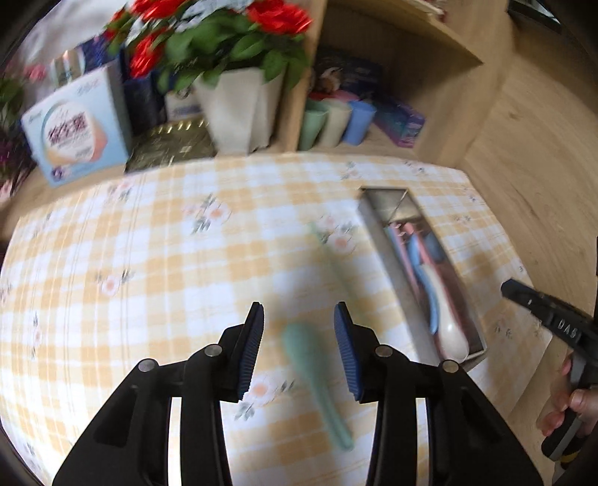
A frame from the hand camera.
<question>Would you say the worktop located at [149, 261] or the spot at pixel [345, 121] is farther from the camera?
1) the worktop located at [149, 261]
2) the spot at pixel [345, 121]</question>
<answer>2</answer>
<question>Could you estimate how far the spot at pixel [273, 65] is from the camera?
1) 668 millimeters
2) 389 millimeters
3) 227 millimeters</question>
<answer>3</answer>
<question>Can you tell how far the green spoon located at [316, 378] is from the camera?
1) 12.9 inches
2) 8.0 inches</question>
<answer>2</answer>
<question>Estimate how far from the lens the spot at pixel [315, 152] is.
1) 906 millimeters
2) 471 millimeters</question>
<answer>2</answer>
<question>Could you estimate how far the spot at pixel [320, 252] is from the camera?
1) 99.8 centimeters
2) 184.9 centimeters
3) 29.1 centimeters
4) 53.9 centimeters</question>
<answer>3</answer>
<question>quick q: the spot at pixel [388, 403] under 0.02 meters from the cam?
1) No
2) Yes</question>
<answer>1</answer>
